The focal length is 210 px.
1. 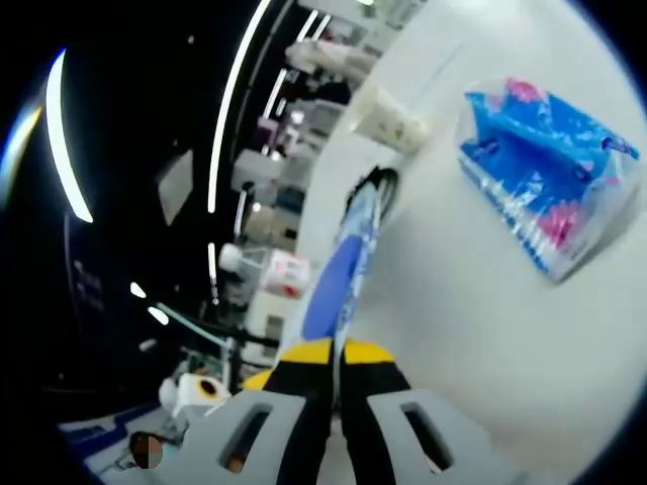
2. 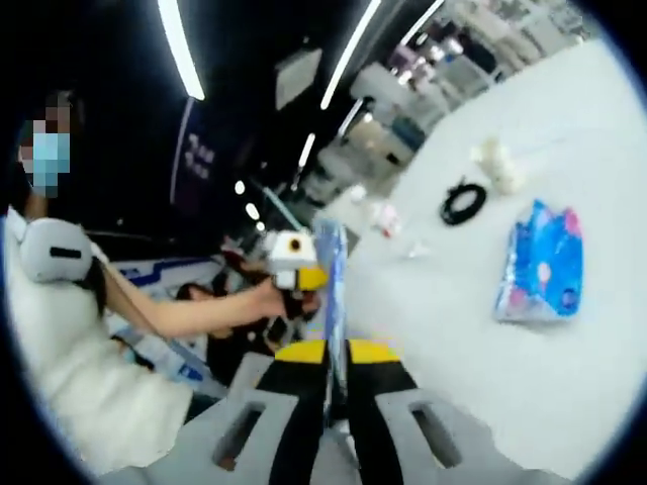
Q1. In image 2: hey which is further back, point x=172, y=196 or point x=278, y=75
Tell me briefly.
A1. That's point x=278, y=75.

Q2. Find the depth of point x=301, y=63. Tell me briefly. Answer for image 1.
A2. 176.3 centimeters or so.

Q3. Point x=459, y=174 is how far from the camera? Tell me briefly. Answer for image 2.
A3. Approximately 45.0 centimeters.

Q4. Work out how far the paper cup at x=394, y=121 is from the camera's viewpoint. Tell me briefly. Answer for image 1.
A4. Close to 20.4 centimeters.

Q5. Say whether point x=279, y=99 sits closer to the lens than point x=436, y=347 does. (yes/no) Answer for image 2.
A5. No.

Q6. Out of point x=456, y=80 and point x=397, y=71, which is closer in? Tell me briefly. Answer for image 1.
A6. Point x=456, y=80 is closer to the camera.

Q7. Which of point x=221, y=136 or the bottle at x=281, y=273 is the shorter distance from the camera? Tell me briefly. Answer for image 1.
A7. That's the bottle at x=281, y=273.

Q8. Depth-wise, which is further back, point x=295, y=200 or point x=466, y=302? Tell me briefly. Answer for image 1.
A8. My answer is point x=295, y=200.

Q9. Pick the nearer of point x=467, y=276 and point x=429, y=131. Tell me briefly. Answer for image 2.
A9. Should be point x=467, y=276.

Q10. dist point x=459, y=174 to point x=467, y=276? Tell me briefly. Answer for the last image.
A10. They're about 31.6 centimeters apart.

